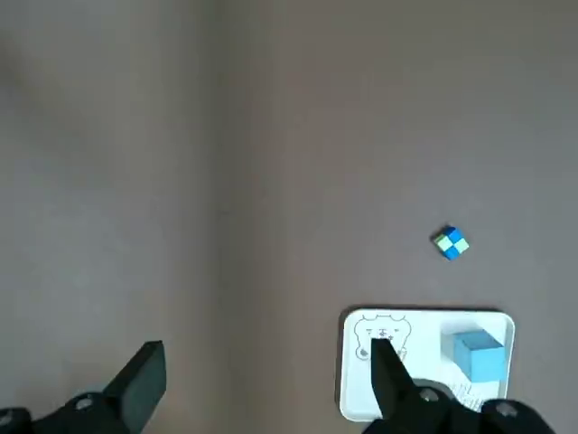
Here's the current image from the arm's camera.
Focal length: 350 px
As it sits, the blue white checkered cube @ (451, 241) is 0.7 inches tall.
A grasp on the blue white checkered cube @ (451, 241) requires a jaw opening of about 1.7 inches.
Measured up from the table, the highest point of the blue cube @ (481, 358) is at 2.5 inches.
